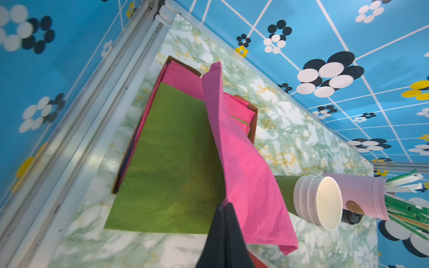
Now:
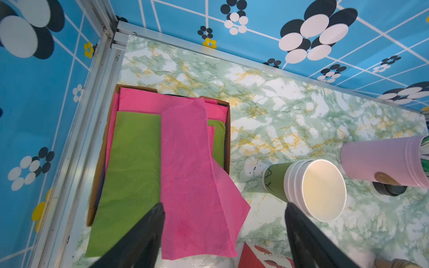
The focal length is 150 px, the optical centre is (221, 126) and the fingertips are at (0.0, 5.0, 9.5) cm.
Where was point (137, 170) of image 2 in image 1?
[170, 147]
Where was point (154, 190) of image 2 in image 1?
[184, 171]
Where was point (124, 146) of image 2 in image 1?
[160, 119]
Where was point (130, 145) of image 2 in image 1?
[166, 120]
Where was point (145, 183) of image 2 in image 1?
[176, 162]
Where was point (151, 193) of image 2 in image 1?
[180, 173]
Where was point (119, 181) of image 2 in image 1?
[150, 153]
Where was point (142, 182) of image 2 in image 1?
[173, 160]
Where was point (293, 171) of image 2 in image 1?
[305, 182]
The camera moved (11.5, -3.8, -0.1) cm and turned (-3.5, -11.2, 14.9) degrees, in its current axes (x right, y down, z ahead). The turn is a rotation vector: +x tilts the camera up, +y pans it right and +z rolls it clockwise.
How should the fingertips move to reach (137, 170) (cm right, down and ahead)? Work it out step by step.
In image 1: (170, 147)
Lens distortion: small
With the camera's turn undone = (170, 147) rotated by (3.5, 11.2, -14.9) degrees = (207, 145)
Shift in x = 207 - 137 = 70 px
Pixels from centre = 207 - 221 = -14 px
Depth = (focal length · move right - pixels from centre · move ahead) / shift = (150 · 11.5 - (-14) · (-0.1)) / 70 = (1725 - 1.4) / 70 = 1723.6 / 70 = 24.6 cm
Right of the camera ≈ -13.8 cm
Down from the camera ≈ 6.9 cm
From the fingertips = (right, down, depth) - fingertips = (-13.8, 6.9, 24.6) - (0.0, 5.0, 9.5) = (-13.8, 1.9, 15.1) cm
If I closed now, would that point be between the fingertips? no
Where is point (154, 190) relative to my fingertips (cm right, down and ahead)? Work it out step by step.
In image 1: (184, 171)
Lens distortion: small
With the camera's turn undone = (184, 171) rotated by (3.5, 11.2, -14.9) degrees = (225, 164)
Shift in x = 225 - 154 = 71 px
Pixels from centre = 225 - 221 = 4 px
Depth = (focal length · move right - pixels from centre · move ahead) / shift = (150 · 11.5 - 4 · (-0.1)) / 71 = (1725 - (-0.4)) / 71 = 1725.4 / 71 = 24.3 cm
Right of the camera ≈ -10.9 cm
Down from the camera ≈ 9.8 cm
From the fingertips = (right, down, depth) - fingertips = (-10.9, 9.8, 24.3) - (0.0, 5.0, 9.5) = (-10.9, 4.8, 14.8) cm
If I closed now, would that point be between the fingertips? no
